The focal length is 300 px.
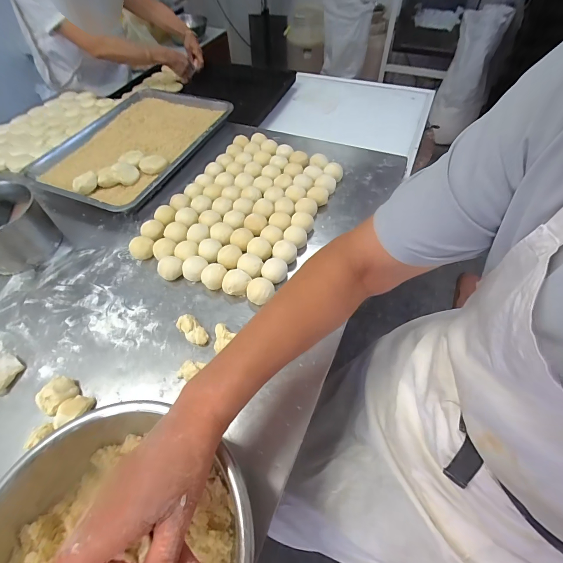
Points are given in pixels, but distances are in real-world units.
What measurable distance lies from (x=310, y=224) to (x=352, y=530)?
0.511 meters

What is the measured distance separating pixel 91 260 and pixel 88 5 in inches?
41.14

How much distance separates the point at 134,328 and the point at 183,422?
283mm

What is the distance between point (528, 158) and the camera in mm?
194

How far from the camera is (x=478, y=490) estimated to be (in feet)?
1.190

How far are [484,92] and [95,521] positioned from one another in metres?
2.808

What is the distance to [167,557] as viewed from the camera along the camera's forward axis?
22.4cm

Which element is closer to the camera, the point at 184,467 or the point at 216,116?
the point at 184,467

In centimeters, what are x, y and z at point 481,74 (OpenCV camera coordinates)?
(128.4, -132.7, 192.6)

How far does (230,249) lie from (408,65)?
2.347 m

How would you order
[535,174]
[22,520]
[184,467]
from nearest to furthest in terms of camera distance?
1. [535,174]
2. [184,467]
3. [22,520]

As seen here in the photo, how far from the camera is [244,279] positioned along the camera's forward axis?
0.521 meters

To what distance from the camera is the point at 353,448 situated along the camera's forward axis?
51.5 centimetres

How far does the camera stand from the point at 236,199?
647mm

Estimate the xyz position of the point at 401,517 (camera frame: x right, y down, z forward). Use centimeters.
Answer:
(16.5, 32.4, 41.2)

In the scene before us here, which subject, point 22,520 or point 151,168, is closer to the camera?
point 22,520

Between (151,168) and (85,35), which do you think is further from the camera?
(85,35)

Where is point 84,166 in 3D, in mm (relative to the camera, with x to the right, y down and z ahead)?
(-471, -276, 718)

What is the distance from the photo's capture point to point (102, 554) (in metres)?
0.207

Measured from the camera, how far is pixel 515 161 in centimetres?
20.3

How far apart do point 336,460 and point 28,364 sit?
0.516m

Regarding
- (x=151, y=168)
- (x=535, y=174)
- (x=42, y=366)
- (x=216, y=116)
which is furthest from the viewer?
(x=216, y=116)

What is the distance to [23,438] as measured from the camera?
1.334 feet
